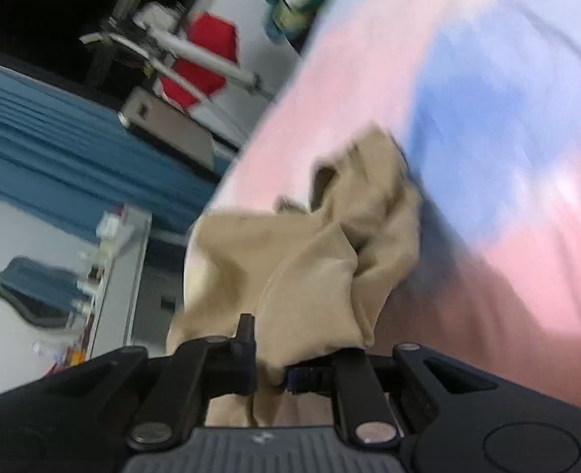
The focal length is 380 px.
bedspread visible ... Yes
